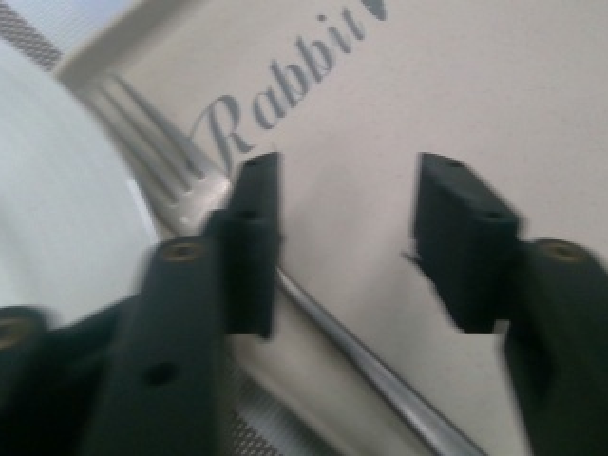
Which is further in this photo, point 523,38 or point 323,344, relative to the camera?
point 523,38

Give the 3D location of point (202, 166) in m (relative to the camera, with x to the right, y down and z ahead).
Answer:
(-0.033, -0.020, 0.136)

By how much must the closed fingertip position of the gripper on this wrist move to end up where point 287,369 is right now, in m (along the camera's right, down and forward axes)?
(-0.015, 0.047, 0.016)

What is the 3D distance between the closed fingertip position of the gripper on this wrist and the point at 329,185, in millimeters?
34

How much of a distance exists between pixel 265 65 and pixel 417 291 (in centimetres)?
9.5

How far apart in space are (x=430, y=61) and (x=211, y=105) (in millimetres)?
83

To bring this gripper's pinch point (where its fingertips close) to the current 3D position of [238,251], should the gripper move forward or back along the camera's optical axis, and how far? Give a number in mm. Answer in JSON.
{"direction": "back", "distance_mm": 24}

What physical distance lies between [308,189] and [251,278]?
6.1 cm

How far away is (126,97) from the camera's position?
139 millimetres

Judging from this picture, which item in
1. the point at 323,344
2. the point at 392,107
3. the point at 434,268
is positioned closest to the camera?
the point at 434,268

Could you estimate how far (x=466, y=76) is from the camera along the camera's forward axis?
0.503 feet

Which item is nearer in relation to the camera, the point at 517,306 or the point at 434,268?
the point at 517,306

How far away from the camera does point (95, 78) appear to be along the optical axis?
0.14 meters

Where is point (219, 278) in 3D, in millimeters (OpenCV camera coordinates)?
(-15, 9, 77)

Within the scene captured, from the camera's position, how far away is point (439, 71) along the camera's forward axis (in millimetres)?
153

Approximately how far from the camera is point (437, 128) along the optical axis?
14.8cm

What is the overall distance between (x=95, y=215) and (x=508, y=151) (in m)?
0.14

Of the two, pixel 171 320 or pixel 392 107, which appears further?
pixel 392 107

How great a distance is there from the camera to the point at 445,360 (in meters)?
0.13

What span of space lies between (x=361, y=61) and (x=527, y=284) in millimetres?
108

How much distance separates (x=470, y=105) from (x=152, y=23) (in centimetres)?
11.7

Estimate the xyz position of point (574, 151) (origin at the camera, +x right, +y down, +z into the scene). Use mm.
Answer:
(103, -29, 151)

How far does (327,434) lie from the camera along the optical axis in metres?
0.12

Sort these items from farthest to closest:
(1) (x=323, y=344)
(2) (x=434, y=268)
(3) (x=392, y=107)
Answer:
(3) (x=392, y=107)
(1) (x=323, y=344)
(2) (x=434, y=268)

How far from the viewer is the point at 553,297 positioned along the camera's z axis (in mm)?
65

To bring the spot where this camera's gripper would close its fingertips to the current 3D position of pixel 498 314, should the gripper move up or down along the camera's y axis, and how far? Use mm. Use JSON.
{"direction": "down", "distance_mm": 23}

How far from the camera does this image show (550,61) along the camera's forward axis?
15.7cm
